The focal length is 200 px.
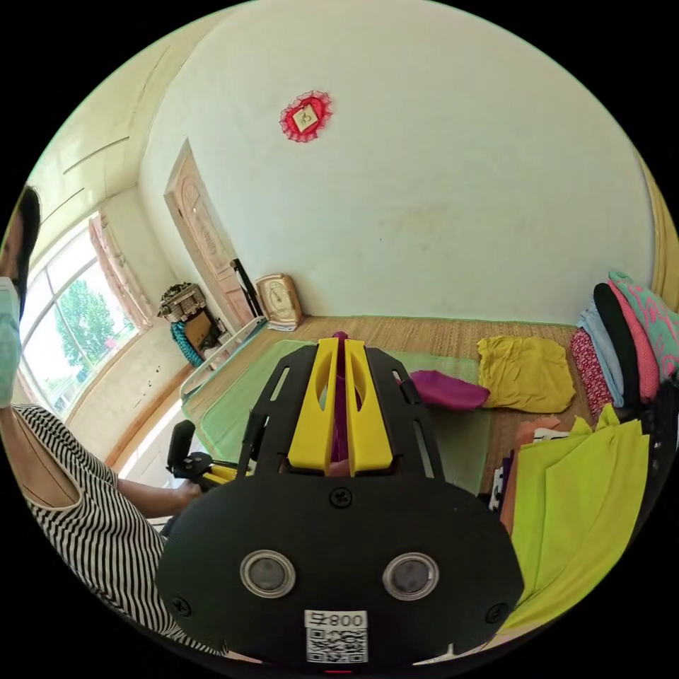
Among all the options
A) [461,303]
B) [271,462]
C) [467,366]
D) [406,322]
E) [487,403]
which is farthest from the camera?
[406,322]

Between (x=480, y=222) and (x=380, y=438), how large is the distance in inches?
30.94

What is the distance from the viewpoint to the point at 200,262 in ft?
5.69

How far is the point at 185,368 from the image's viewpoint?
2.50m

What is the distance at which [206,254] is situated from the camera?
1609 millimetres

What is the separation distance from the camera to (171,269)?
2148 millimetres

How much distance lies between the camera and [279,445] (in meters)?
0.06

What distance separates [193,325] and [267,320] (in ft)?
4.58

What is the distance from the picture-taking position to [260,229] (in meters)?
1.00

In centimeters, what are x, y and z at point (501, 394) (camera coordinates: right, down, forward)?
(46.1, 14.3, 45.6)

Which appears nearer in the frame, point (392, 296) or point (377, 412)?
point (377, 412)

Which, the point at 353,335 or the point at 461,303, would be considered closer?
the point at 461,303

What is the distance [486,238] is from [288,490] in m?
0.83

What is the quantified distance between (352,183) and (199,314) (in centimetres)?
233.6

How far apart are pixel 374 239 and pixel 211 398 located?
116.3 cm

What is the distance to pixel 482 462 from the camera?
36.3 centimetres

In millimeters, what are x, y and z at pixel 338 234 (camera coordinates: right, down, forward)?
(-16, -497, 815)

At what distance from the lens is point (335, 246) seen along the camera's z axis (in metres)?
0.86

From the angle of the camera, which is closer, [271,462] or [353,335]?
[271,462]

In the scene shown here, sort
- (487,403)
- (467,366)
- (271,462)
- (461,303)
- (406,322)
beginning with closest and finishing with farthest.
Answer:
(271,462) → (487,403) → (467,366) → (461,303) → (406,322)

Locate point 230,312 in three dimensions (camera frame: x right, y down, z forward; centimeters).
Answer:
(-131.0, -38.3, 209.6)

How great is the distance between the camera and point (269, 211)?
2.903ft

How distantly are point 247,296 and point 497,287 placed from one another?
163.9 cm
